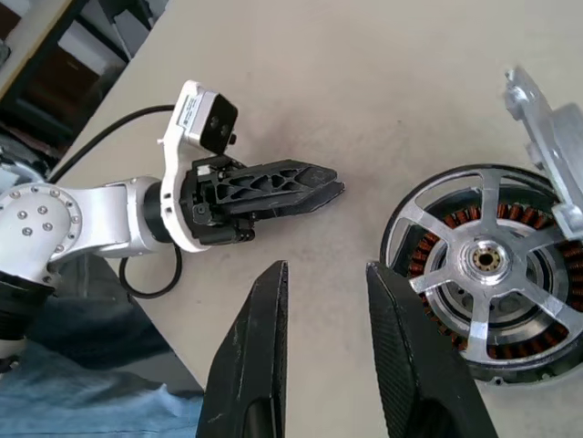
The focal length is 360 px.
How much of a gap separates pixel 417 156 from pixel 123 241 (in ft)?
0.65

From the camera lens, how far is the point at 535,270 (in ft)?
0.47

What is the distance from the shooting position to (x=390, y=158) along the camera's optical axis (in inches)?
9.70

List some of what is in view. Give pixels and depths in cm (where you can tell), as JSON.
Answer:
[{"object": "motor housing", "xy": [453, 223], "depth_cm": 16.1}, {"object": "silver plate", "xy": [547, 127]}, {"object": "spoked rotor", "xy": [483, 259], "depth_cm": 14.6}]

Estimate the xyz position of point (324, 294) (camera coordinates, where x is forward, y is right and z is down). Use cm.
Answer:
(22.8, 2.3, 4.9)

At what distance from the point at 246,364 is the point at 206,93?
0.674ft

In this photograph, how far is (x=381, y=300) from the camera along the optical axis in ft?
0.28

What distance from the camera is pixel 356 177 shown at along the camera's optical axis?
0.831ft

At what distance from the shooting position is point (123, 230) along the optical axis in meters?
0.23

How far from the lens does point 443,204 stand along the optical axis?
16.6 cm

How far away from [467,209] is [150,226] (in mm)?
185

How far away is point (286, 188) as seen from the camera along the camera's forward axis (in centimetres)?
21.0

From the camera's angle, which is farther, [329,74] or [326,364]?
[329,74]

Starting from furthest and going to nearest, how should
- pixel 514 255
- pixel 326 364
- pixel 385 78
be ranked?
pixel 385 78, pixel 326 364, pixel 514 255

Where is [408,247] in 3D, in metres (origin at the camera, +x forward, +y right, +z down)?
(0.170, 0.056, 0.015)

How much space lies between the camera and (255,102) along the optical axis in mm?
348

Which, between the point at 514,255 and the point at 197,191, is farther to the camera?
the point at 197,191

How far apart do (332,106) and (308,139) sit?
0.112 ft
